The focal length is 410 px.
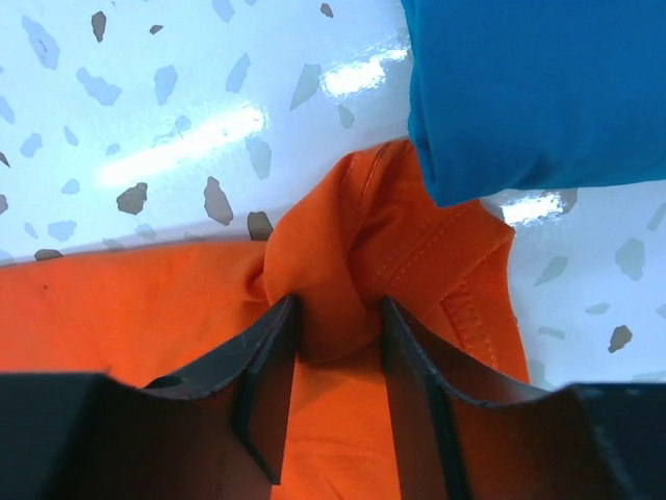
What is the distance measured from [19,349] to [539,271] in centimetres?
25.8

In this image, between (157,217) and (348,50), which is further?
(157,217)

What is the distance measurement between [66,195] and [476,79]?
181 millimetres

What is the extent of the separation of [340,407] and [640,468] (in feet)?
0.522

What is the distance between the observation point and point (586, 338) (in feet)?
0.545

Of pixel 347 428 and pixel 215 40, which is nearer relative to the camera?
pixel 215 40

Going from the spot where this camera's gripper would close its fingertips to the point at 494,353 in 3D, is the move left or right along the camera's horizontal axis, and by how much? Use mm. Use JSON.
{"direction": "right", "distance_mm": 61}

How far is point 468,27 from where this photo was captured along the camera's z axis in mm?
93

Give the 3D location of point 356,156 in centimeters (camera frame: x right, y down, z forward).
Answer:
(0.5, -3.6, 14.8)

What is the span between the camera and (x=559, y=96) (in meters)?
0.092

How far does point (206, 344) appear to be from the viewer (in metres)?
0.176

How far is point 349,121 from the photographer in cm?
15.0

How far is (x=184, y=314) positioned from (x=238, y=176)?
6.4 cm

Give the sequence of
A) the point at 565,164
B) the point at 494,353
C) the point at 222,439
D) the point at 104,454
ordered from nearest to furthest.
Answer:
the point at 104,454 < the point at 222,439 < the point at 565,164 < the point at 494,353

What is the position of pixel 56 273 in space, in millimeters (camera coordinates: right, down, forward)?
(-136, 8, 194)

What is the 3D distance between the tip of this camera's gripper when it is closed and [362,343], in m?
0.016

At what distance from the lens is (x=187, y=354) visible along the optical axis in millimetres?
181

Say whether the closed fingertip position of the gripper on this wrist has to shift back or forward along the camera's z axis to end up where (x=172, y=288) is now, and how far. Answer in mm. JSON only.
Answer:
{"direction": "forward", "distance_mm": 27}

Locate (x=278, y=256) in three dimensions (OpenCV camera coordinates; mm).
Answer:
(-22, 0, 146)

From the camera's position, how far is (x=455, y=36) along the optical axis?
0.094m

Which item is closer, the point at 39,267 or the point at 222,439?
the point at 222,439

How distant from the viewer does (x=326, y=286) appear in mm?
143

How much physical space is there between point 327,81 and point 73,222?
0.135 meters

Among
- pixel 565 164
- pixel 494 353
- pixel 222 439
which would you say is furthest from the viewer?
pixel 494 353

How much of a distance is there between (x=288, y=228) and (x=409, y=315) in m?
0.053

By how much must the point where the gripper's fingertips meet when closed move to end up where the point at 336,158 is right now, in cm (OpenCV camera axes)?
(0.0, -5.5, 0.7)

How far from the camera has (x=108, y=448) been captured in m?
0.037
